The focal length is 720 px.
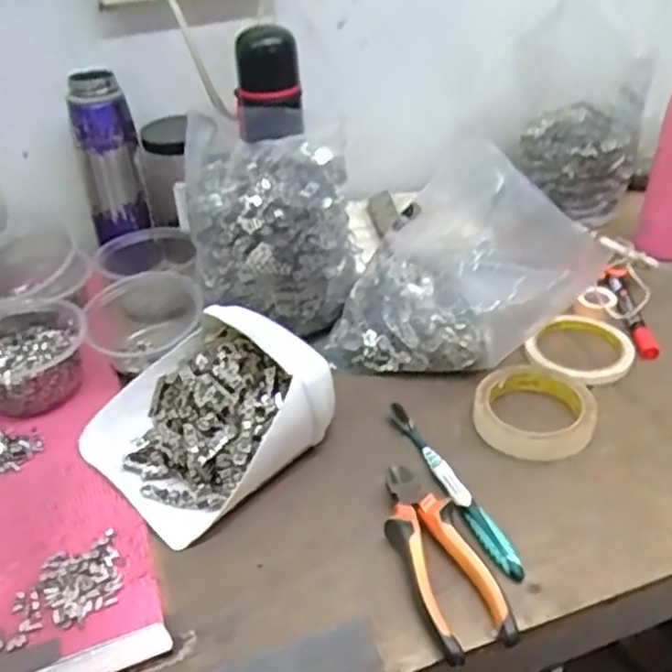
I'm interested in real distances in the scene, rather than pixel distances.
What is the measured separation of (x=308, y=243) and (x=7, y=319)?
29.0 cm

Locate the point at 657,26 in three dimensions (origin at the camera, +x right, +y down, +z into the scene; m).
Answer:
(0.407, -0.392, 0.912)

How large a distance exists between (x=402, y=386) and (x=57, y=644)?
13.73 inches

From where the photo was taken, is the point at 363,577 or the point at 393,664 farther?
the point at 363,577

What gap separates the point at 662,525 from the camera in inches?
20.29

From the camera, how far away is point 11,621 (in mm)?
468

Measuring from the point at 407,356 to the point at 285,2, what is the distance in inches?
16.38

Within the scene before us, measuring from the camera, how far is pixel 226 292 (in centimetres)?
65.0

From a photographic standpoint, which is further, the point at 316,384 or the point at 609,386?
the point at 609,386

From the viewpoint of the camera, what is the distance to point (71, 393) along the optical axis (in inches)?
25.12

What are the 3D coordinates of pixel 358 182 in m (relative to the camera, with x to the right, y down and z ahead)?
(0.031, -0.209, 0.983)

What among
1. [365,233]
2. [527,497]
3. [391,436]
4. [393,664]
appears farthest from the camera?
[365,233]

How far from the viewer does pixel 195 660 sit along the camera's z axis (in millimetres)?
457

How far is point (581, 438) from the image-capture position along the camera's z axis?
0.585m

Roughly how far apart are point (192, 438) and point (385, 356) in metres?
0.192

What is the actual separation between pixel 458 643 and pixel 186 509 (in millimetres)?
222

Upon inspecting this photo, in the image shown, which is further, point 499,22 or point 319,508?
point 499,22

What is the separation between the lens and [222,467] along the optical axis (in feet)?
1.805

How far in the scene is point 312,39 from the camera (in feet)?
2.766

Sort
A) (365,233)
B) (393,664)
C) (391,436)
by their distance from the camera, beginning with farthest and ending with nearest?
1. (365,233)
2. (391,436)
3. (393,664)

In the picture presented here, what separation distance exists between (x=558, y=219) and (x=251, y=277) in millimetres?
264

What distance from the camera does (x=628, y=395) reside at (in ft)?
2.084

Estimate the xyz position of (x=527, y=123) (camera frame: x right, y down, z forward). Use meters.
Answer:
(0.235, -0.261, 0.883)
